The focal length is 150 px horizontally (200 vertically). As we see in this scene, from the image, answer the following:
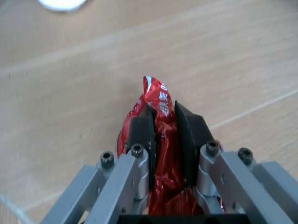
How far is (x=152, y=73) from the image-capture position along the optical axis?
19.2cm

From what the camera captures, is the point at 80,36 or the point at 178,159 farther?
the point at 80,36

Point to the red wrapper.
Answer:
(160, 140)

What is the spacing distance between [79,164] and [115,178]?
10.8 centimetres

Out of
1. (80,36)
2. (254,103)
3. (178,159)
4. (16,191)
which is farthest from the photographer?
(80,36)

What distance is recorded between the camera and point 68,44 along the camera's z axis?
0.212m

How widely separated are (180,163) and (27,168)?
0.159 metres

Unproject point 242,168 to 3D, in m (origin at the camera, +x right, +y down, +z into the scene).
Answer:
(0.042, 0.018, 0.065)

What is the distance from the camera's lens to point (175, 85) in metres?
0.186

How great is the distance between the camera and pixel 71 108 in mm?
178

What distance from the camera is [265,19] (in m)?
0.222

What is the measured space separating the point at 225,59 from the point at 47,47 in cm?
24.8

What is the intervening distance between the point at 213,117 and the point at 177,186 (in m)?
0.096

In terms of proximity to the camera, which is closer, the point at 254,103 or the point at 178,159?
the point at 178,159

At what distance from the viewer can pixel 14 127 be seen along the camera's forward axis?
17.2cm

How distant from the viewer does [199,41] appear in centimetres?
21.0

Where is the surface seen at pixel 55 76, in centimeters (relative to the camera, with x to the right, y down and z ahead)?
(-12.0, -3.6, 19.4)

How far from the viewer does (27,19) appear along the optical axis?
0.231m
